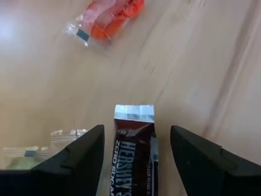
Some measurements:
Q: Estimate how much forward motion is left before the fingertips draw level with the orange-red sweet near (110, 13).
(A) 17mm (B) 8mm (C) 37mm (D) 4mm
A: (C)
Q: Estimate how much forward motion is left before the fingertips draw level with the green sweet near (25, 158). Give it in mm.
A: 9mm.
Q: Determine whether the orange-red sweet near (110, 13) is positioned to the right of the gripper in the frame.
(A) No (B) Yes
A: (A)
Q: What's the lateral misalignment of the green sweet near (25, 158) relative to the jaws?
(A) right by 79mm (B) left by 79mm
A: (B)
